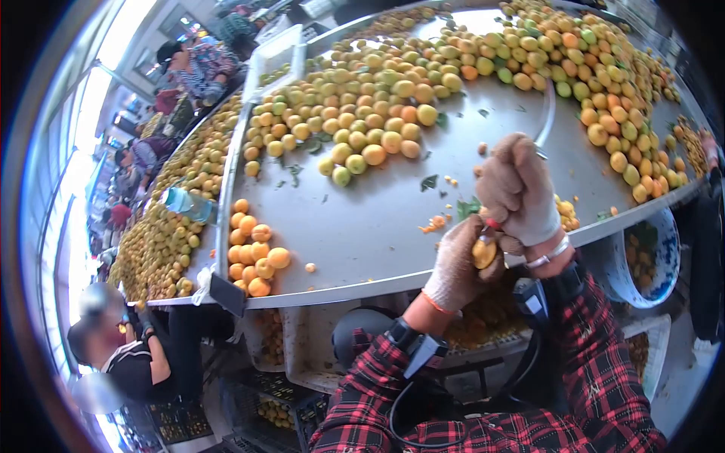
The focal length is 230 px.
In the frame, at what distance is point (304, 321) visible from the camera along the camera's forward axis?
0.943m

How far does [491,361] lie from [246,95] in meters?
1.420

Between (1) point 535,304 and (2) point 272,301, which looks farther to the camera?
(2) point 272,301

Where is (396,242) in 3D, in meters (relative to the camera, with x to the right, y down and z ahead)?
(0.027, 0.022, 0.457)

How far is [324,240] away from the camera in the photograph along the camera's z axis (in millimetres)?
517

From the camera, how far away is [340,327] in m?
0.389

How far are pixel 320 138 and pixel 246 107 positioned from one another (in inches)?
20.09

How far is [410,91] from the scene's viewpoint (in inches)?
19.40

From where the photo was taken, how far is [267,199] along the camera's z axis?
61.9cm

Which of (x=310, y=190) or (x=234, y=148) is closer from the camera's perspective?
(x=310, y=190)

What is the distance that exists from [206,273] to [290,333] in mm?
433

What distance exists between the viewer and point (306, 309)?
96.5 centimetres

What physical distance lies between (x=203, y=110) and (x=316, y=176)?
3.944 feet

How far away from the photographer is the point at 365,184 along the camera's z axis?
1.726 ft

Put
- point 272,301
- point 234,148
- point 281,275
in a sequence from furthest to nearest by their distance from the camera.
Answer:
point 234,148
point 281,275
point 272,301

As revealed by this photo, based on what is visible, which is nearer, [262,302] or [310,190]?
[262,302]

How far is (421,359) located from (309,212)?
0.429 m

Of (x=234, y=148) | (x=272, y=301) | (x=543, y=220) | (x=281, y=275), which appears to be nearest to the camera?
(x=543, y=220)

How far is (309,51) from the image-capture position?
2.823 ft

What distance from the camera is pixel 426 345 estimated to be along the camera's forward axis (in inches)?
9.99

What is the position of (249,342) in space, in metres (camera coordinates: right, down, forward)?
(-0.676, 0.563, 0.940)

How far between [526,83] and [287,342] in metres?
1.191

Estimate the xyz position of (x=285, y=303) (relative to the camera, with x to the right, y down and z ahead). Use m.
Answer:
(-0.221, 0.161, 0.474)
